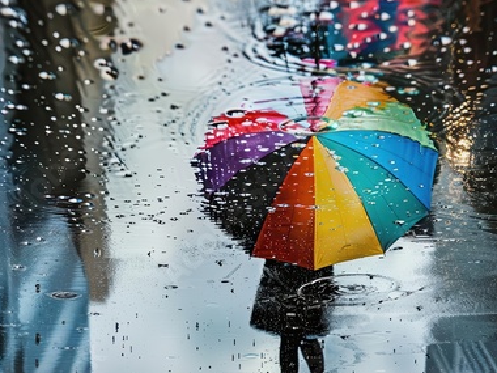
1. Looking at the rainbow umbrella at x=318, y=176, how wide is it? Reply in plain English.
About 1.00 meters.
